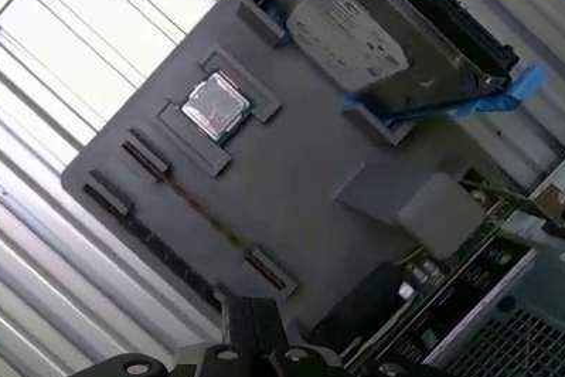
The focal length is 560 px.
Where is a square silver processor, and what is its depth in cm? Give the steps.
Pixel: (215, 104)
Opposite edges: (196, 86), (235, 125)
Size in the image = √((235 - 196)² + (125 - 86)²) = 55 px
Actual size ≈ 3.5 cm
Depth = focal length · actual size / size in the image = 560 · 3.5 / 55 = 35.6 cm
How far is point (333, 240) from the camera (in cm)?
36.8
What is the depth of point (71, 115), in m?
0.37
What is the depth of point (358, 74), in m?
0.31
